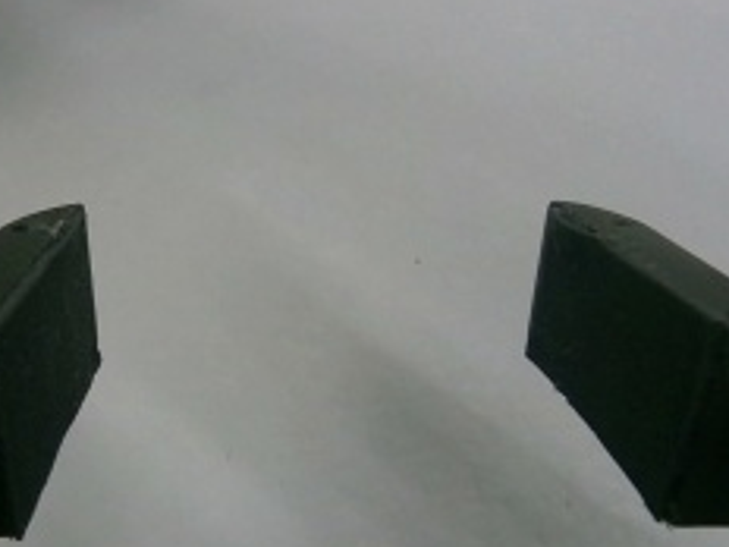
In this image, the depth of the point at (x=174, y=67) is roughly twenty centimetres.
The point at (x=83, y=42) has a depth from the camera of twenty centimetres.
Seen from the camera, of the point at (x=369, y=312) and the point at (x=14, y=83) the further one is the point at (x=14, y=83).
The camera depth at the point at (x=567, y=143) is seventeen centimetres.
The distance from the point at (x=76, y=155) to the point at (x=567, y=143) is thirteen centimetres.
The distance from the camera to the point at (x=76, y=155) is eighteen centimetres.
